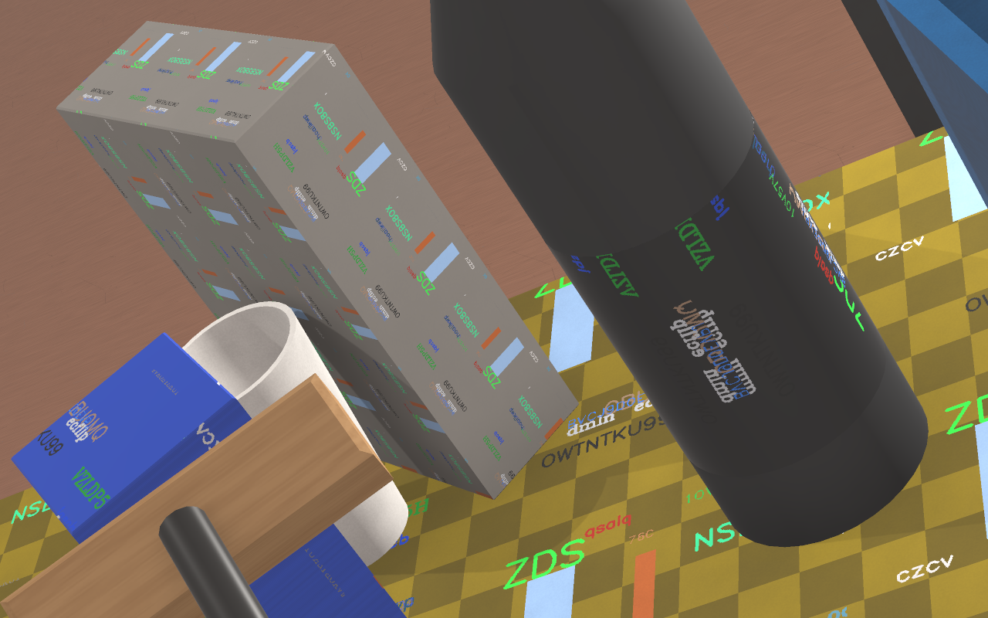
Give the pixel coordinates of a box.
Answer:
(323,239)

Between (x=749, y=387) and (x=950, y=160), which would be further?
(x=950, y=160)

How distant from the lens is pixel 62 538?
125.8cm

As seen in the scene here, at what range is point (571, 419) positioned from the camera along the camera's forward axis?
3.651 ft

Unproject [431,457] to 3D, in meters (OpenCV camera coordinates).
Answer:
(-0.027, 0.065, 1.111)

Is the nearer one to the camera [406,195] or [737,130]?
[737,130]

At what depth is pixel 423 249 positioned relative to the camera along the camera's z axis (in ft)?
3.456

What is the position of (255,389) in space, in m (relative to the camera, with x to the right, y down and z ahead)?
(-0.098, 0.033, 1.044)

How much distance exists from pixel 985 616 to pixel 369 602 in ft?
0.710

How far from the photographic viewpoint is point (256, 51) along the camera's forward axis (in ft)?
3.423

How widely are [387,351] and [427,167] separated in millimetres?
2130

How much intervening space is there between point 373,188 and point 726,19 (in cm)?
207.6

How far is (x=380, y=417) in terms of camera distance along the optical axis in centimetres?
111.8

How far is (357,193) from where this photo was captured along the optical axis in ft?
3.378

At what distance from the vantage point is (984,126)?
865 millimetres

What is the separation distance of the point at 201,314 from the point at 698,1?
2.396 ft

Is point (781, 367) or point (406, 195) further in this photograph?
point (406, 195)

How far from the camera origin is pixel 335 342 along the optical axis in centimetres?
108.5
